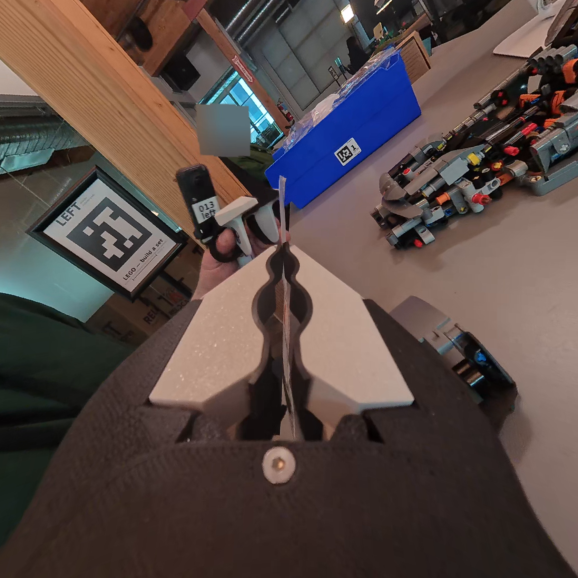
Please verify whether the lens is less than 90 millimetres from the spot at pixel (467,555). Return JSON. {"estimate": true}
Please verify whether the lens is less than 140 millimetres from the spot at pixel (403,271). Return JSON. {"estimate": false}
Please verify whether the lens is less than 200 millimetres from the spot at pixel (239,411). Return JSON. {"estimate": true}
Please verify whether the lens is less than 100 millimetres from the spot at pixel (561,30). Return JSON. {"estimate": false}
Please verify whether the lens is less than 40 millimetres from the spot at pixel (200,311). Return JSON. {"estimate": false}
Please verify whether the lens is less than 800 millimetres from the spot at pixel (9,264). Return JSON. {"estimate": false}
